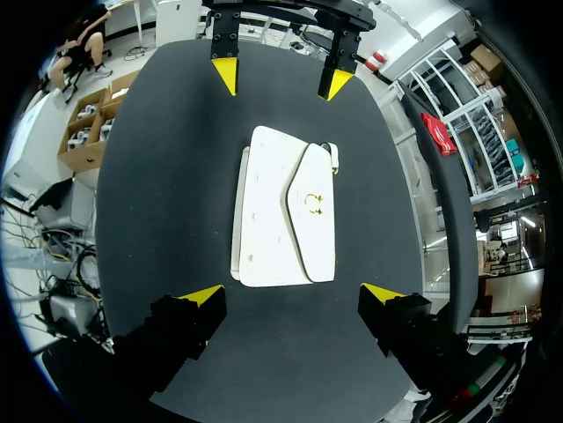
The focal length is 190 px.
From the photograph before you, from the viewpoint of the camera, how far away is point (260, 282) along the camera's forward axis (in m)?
0.189

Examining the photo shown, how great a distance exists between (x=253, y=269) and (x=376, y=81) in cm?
357.5

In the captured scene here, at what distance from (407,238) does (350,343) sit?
291mm

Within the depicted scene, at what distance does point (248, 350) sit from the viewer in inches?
8.36

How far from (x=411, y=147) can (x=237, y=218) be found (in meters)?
2.862

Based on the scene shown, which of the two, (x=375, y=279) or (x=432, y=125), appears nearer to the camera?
(x=375, y=279)

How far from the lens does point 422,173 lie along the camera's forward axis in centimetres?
215.6

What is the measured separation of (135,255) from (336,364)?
14.72 inches

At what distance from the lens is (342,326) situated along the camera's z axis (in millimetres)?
281

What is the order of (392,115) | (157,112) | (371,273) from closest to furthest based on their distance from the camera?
(157,112), (371,273), (392,115)

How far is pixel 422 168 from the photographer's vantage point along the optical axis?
7.203ft

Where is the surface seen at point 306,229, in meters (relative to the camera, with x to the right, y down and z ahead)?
(0.017, 0.013, 0.221)

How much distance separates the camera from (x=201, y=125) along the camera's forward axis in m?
0.251

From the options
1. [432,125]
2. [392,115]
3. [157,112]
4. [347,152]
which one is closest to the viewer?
[157,112]

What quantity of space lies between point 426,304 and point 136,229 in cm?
29.9

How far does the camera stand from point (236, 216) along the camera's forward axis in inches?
9.48

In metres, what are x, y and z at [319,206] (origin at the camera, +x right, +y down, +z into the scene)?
(0.036, -0.016, 0.239)

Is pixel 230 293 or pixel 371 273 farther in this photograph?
pixel 371 273

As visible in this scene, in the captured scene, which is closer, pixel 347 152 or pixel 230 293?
pixel 230 293

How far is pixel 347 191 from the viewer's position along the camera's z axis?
1.130 feet

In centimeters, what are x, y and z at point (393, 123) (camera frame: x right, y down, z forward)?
(142.3, -132.6, 207.7)

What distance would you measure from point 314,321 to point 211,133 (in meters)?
0.341

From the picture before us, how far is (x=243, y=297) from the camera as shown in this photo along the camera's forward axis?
0.752ft
